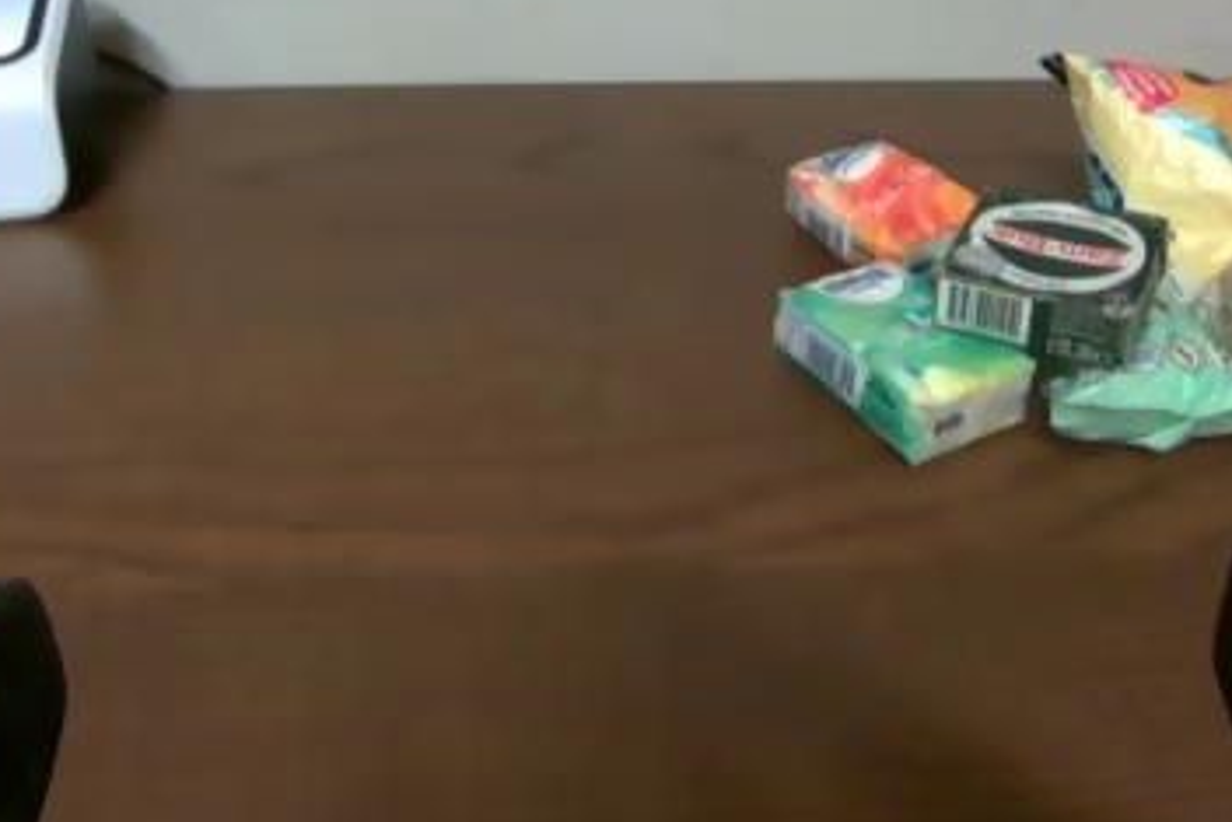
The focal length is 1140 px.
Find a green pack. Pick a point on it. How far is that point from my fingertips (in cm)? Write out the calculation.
Where the fingertips would meet: pixel (610, 667), depth ~ 9.5 cm
Green pack: pixel (929, 383), depth ~ 35.6 cm
Forward = object depth - fingertip depth = 35.6 - 9.5 = 26.1 cm
Right of the fingertips ~ 9.9 cm
Down from the fingertips ~ 0.7 cm
Total distance = sqrt(forward**2 + right**2 + down**2) = sqrt(26.1**2 + 9.9**2 + 0.7**2) = 27.9 cm
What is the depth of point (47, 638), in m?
0.092
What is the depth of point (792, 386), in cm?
39.5
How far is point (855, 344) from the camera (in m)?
0.372
